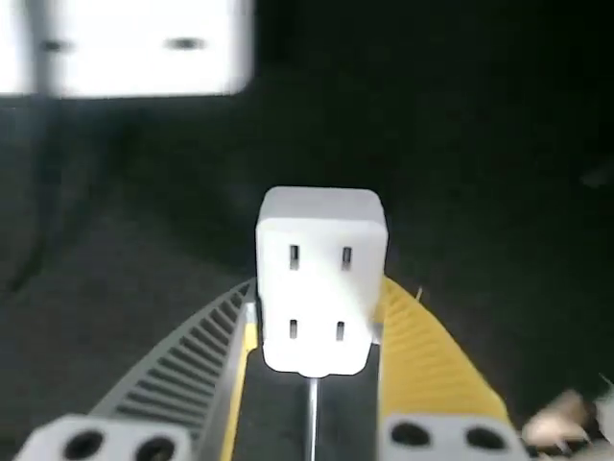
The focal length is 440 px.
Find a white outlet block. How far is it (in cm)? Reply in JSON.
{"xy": [320, 237], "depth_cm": 10.3}
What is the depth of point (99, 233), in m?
0.12
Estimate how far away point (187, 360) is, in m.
0.10
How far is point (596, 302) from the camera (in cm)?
15.0
